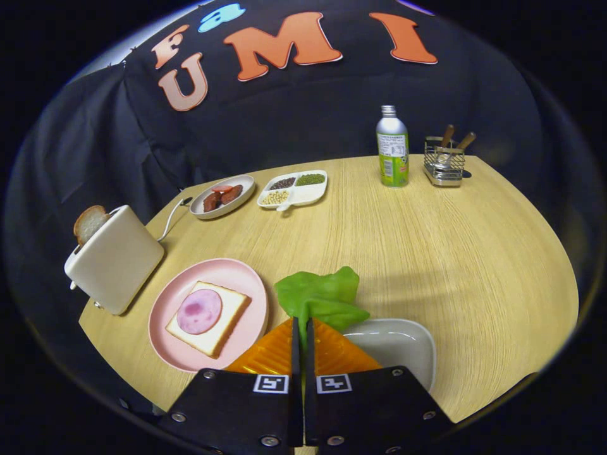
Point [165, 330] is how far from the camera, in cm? Approx. 22.5 cm.
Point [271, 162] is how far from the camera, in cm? Approx. 80.0 cm.
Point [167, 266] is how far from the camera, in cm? Approx. 38.7 cm.
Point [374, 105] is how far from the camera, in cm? Approx. 51.1 cm.
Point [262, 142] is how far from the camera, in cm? Approx. 74.1 cm.
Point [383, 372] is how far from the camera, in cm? Approx. 6.0 cm.
